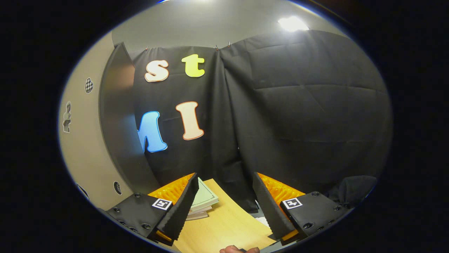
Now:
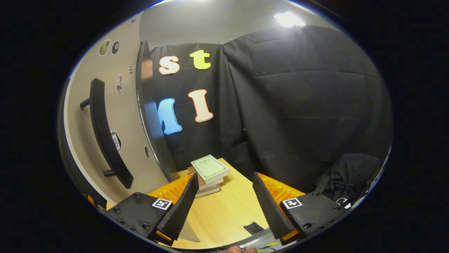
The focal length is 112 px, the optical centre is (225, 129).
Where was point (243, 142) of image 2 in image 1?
[238, 161]
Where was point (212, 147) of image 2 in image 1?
[202, 167]
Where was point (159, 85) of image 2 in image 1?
[142, 95]
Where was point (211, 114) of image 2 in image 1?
[201, 131]
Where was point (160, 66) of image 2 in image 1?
[147, 72]
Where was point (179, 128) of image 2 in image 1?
[164, 146]
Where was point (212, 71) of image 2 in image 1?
[206, 80]
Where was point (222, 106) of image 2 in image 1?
[214, 122]
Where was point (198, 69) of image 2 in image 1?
[190, 76]
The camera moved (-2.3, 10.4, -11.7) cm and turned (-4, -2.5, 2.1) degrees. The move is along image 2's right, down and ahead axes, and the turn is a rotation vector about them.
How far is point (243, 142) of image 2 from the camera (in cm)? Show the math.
Same point in image 1: (238, 161)
Lens distortion: too large to triangulate
Depth by eye ≈ 104.4 cm
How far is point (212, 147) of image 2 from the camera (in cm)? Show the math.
Same point in image 1: (202, 167)
Lens distortion: too large to triangulate
Depth by eye ≈ 102.7 cm
